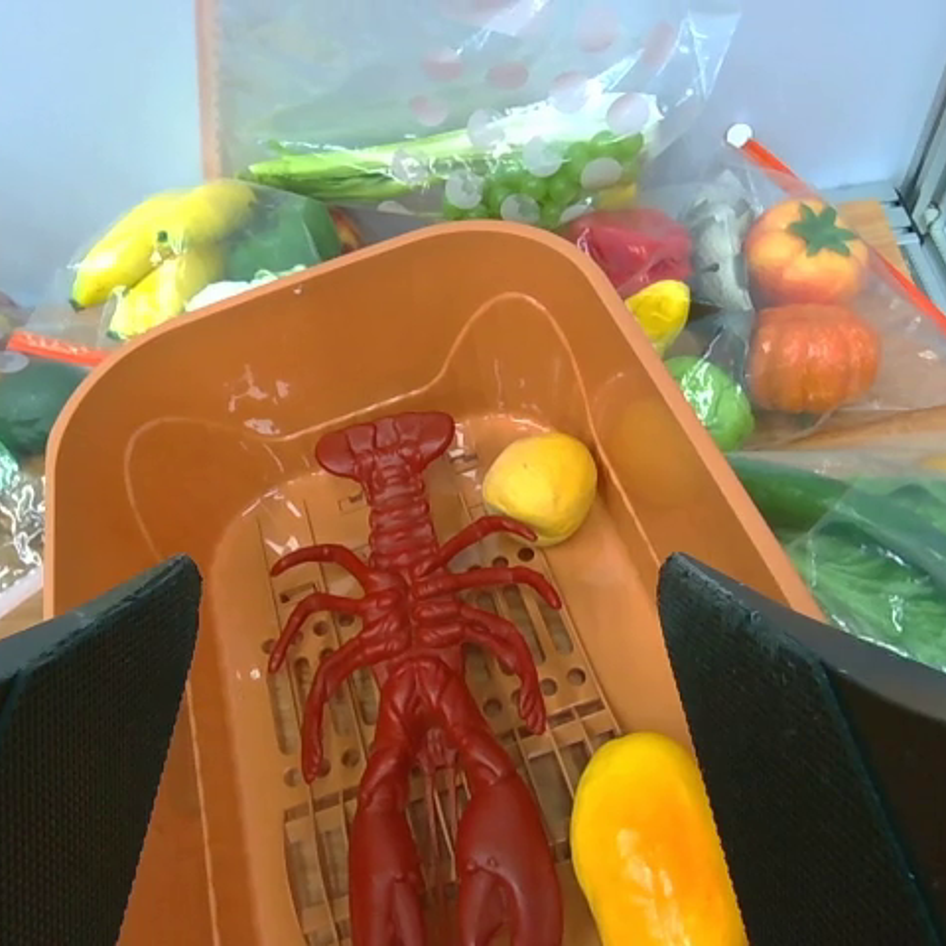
If a hand at the photo's centre reaches for the orange basket at <109, 454>, does it go right or left?
Answer: left
If the orange basket at <109, 454> were nudged away from the picture's centre line, which way would it travel, right or left?
Answer: left
